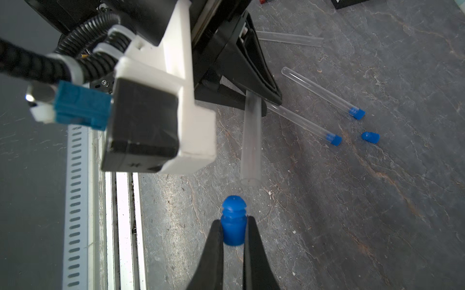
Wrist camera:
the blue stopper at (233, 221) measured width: 15 mm.
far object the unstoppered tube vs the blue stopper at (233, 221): The unstoppered tube.
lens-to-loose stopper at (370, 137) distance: 278 mm.
